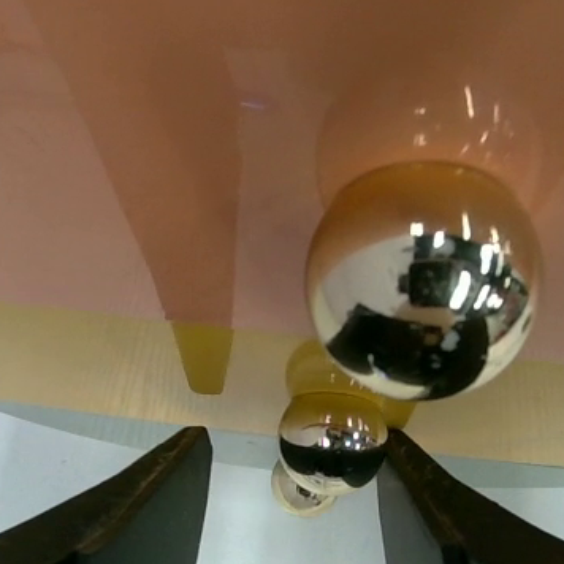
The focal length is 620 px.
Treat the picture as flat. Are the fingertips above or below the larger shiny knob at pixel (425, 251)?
The fingertips appear below the larger shiny knob at pixel (425, 251) in the picture.
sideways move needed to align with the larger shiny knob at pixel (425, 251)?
1.7cm right to line up with the larger shiny knob at pixel (425, 251).
